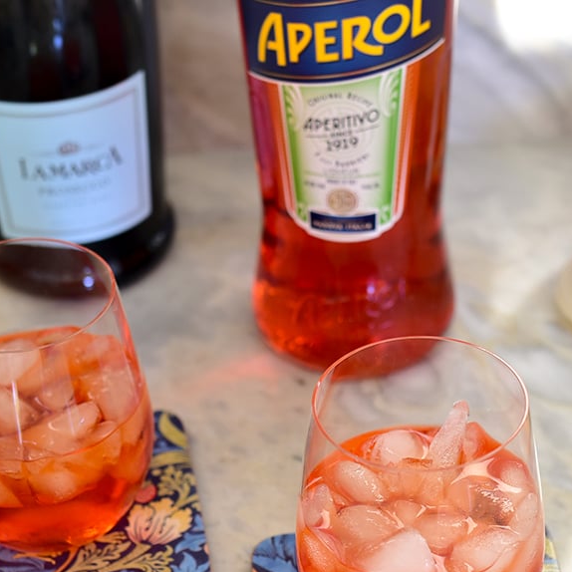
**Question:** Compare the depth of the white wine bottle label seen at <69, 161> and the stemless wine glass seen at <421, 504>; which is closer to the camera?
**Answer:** stemless wine glass

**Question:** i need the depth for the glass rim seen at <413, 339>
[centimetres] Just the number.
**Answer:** 57.4

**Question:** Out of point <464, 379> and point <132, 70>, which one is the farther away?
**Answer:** point <132, 70>

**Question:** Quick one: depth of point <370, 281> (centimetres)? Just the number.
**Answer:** 70.0

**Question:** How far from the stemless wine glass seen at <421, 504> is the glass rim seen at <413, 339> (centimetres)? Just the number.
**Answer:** 6.1

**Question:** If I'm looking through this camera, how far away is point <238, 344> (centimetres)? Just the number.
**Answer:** 73.0

